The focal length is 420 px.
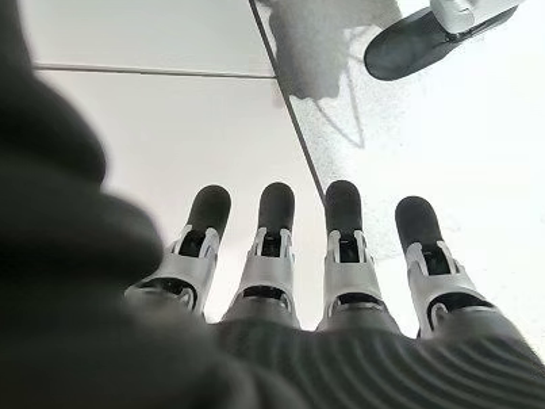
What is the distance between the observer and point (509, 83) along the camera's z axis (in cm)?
52.9

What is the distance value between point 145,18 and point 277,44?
312 mm

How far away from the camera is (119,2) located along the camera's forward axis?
0.275 meters

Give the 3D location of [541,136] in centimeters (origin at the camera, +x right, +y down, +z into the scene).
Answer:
(33.8, -8.7, 53.3)

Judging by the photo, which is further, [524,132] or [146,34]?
[524,132]

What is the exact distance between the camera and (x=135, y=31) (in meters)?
0.284

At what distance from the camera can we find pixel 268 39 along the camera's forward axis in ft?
1.905

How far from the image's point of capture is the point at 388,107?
0.559m

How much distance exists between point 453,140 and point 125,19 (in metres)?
0.433

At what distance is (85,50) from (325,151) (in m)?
0.394

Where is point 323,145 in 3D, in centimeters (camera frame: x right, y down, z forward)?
(7.3, -8.3, 58.8)

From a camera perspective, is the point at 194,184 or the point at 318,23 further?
the point at 318,23

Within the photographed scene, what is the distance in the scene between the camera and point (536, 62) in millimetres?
517

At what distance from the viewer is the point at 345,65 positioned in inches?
22.24

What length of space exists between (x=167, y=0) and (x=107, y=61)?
11.1 cm

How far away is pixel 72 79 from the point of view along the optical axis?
0.223 meters

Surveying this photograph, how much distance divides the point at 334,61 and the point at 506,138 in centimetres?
24.2

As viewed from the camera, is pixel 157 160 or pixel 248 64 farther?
pixel 248 64

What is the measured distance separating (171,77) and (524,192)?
470 mm

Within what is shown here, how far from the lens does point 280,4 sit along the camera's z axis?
1.875 ft

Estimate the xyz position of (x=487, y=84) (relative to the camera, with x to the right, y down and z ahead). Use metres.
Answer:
(0.273, -0.153, 0.534)
